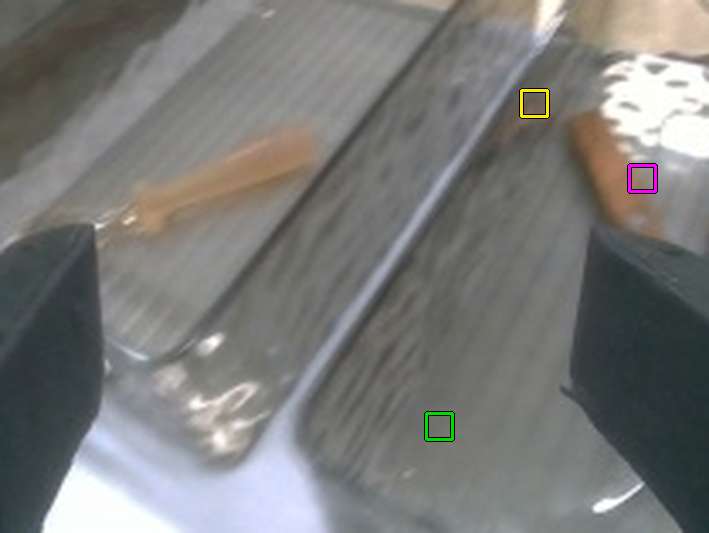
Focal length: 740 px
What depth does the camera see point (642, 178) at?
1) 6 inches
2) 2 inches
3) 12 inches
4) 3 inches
3)
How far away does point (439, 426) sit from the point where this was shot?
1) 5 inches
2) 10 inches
2)
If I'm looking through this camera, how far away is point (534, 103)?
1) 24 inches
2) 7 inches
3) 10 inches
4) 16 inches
3)
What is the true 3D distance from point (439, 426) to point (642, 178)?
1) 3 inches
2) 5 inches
2)
